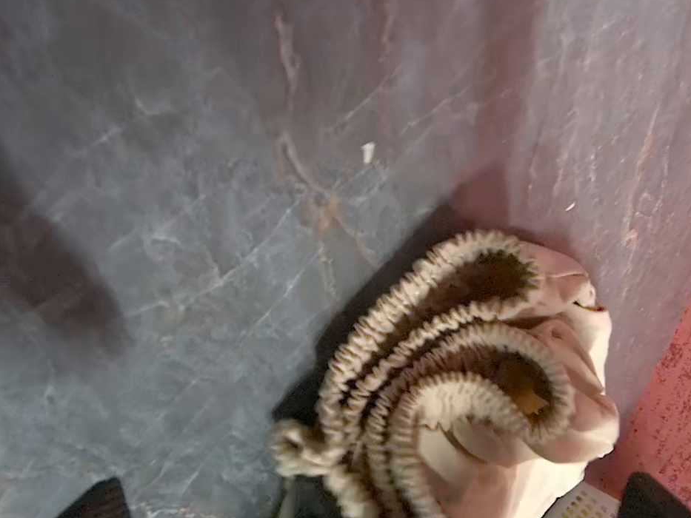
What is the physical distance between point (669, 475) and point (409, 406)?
84.2 cm

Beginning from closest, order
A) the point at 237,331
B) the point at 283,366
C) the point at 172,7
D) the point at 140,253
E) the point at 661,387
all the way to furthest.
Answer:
the point at 172,7, the point at 140,253, the point at 237,331, the point at 283,366, the point at 661,387

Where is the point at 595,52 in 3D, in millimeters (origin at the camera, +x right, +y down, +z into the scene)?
(93, -72, 176)

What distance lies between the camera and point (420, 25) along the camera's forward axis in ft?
0.391

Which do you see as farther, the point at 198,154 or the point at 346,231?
the point at 346,231

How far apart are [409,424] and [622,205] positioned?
195 mm

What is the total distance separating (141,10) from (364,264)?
0.304ft

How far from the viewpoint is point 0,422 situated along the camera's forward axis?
0.355ft

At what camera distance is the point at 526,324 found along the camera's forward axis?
0.198 m

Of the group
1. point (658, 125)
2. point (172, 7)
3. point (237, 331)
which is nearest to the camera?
point (172, 7)

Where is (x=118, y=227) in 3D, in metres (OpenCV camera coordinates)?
(-0.044, -0.006, 0.101)

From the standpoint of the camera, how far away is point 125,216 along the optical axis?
0.100m

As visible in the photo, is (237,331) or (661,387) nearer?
(237,331)

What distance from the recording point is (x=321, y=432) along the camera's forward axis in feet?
0.571

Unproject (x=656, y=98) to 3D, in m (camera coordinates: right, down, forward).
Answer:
(0.153, -0.074, 0.232)

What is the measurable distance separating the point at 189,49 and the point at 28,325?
0.191 feet

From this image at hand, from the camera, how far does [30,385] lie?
108mm

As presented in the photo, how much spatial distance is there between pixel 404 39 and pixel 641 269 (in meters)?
0.342

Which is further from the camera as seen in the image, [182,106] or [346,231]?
[346,231]

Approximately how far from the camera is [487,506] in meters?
0.192

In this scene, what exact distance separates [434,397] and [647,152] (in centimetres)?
18.7

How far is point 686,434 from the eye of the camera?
2.387 ft

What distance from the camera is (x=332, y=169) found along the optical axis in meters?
0.127
